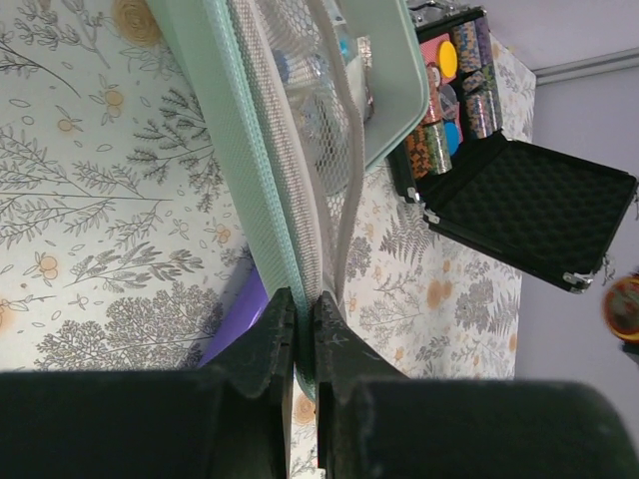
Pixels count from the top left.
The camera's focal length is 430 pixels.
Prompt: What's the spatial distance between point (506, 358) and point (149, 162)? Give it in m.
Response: ~0.833 metres

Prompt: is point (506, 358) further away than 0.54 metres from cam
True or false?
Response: true

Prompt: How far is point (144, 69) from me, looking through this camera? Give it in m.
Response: Depth: 0.335 metres.

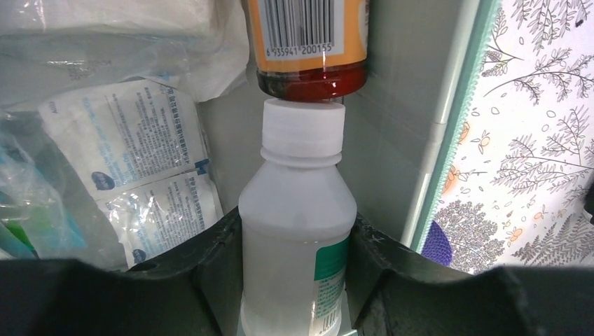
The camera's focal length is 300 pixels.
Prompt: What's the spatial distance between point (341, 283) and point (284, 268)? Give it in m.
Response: ~0.028 metres

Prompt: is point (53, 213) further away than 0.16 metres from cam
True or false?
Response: false

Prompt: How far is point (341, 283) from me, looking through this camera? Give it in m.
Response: Depth: 0.118 metres.

